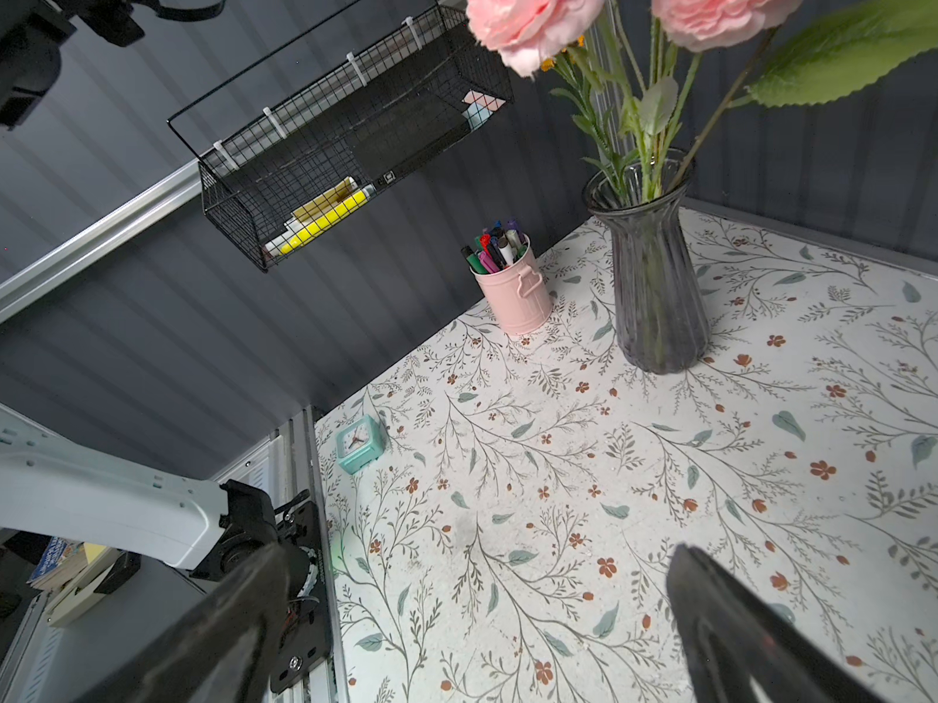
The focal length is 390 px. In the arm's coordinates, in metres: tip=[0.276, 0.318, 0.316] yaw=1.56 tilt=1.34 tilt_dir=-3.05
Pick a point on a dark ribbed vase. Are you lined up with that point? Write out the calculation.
Dark ribbed vase: pixel (656, 293)
Going straight down, the gripper lands: below the picture
Gap right in the picture ≈ 0.110 m
Gap up in the picture ≈ 0.297 m
Picture right, in the arm's axes = (cos(yaw), sin(yaw)) = (cos(1.56), sin(1.56)) = (0.011, 1.000)
Picture up, in the arm's axes = (-sin(yaw), cos(yaw)) = (-1.000, 0.011)
Move = gap right · picture right + gap up · picture up = 0.110 · (0.011, 1.000) + 0.297 · (-1.000, 0.011) = (-0.296, 0.113) m
Goal = tip + move = (0.276, 0.318) + (-0.296, 0.113) = (-0.020, 0.431) m
Distance to move = √((-0.296)² + 0.113²) = 0.317 m
Lined up (within 0.02 m)? 0.317 ≥ 0.02, so no
